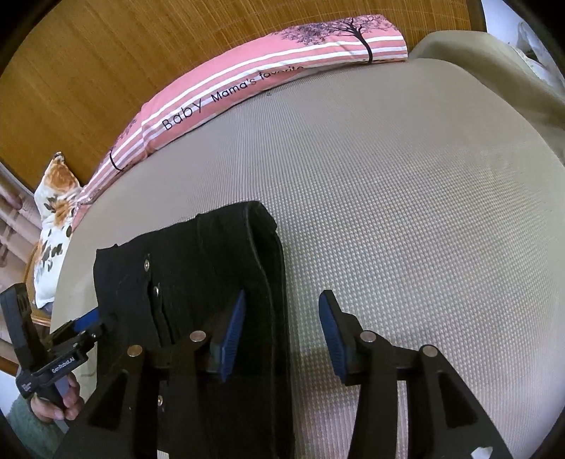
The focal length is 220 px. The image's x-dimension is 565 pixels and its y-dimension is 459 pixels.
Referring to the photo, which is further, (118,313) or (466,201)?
(118,313)

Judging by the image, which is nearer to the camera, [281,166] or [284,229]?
[284,229]

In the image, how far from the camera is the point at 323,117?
22.8 cm

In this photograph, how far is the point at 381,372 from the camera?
5.8cm

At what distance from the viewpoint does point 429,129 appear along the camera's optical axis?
6.49 inches

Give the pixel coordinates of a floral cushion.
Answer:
[53, 211]

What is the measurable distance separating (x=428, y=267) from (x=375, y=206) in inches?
2.42

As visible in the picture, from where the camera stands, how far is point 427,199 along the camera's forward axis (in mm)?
137

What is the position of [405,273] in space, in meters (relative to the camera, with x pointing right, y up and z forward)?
(0.080, -0.022, 0.123)

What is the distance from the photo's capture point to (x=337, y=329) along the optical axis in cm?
8.4

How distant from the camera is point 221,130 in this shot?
1.004 ft

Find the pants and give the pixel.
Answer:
(198,275)

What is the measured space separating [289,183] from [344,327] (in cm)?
14.3

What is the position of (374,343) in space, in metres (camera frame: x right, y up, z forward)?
(0.036, -0.041, 0.073)

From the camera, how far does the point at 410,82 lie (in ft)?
0.699

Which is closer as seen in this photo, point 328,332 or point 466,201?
point 328,332

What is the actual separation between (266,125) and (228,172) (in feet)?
0.283

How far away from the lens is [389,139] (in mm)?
177

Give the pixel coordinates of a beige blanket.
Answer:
(494, 71)

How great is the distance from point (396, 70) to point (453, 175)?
0.253 meters
